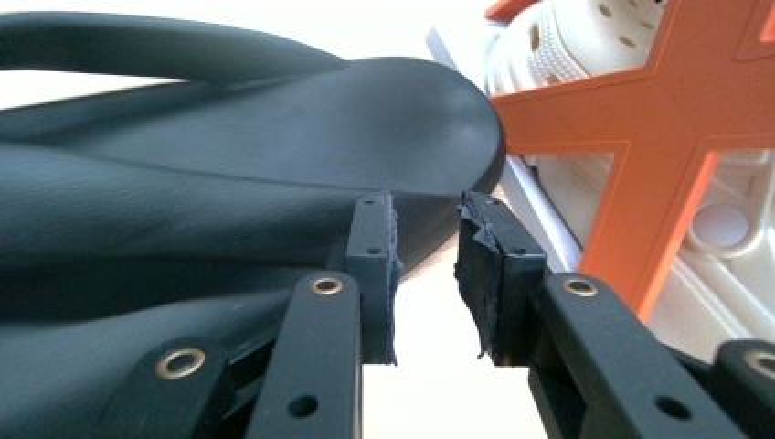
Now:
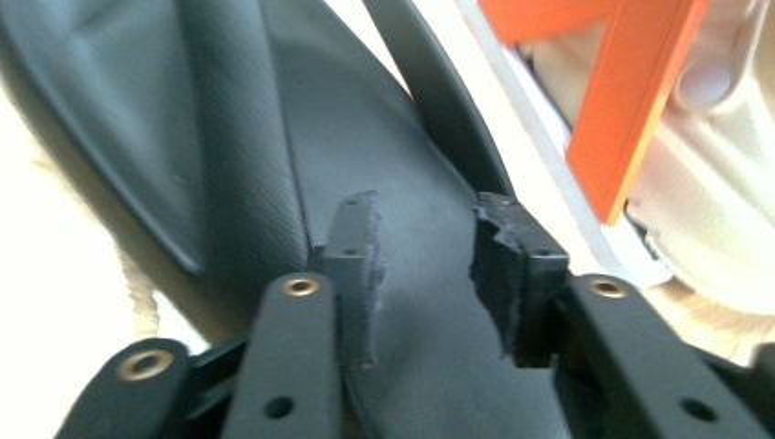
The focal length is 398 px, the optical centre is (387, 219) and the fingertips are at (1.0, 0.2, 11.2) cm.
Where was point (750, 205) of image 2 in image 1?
out of view
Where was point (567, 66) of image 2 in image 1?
[574, 184]
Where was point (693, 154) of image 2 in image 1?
[708, 290]
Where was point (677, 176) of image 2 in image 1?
[688, 307]
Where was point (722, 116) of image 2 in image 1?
[741, 259]
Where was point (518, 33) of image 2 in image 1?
[522, 143]
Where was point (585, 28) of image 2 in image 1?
[593, 154]
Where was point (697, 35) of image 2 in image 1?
[713, 176]
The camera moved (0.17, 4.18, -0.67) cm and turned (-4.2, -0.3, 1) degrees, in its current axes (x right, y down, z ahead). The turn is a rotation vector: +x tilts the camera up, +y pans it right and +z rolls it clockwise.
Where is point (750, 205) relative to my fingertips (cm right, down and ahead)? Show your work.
Match in image 1: out of view, so can't triangulate
Depth ≈ 14.8 cm
Right of the camera = (x − centre x) × depth / focal length = (750 − 387) × 14.8 / 398 = 13.5 cm
Down from the camera = (y − centre y) × depth / focal length = (205 − 219) × 14.8 / 398 = -0.5 cm
From the fingertips = (right, down, depth) − fingertips = (13.5, -0.5, 14.8) − (1.0, 0.2, 11.2) = (12.5, -0.7, 3.6) cm
Would the fingertips close on that exact spot? no
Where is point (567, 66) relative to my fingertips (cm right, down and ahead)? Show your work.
Match in image 1: (574, 184)
Lens distortion: small
Corrected for the turn = (574, 184) rotated by (4.2, 0.3, -1) degrees = (577, 151)
Disparity in y = 151 − 66 = 85 px
Pixels from centre = 151 − 219 = -68 px
Depth = (focal length × move down − pixels from centre × move ahead) / disparity = (398 × 4.18 − (-68) × (-0.67)) / 85 = (1663.64 − 45.56) / 85 = 1618.08 / 85 = 19.0 cm
Right of the camera = (x − centre x) × depth / focal length = (567 − 387) × 19.0 / 398 = 8.6 cm
Down from the camera = (y − centre y) × depth / focal length = (66 − 219) × 19.0 / 398 = -7.3 cm
From the fingertips = (right, down, depth) − fingertips = (8.6, -7.3, 19.0) − (1.0, 0.2, 11.2) = (7.6, -7.5, 7.8) cm
Would the fingertips close on that exact spot? no
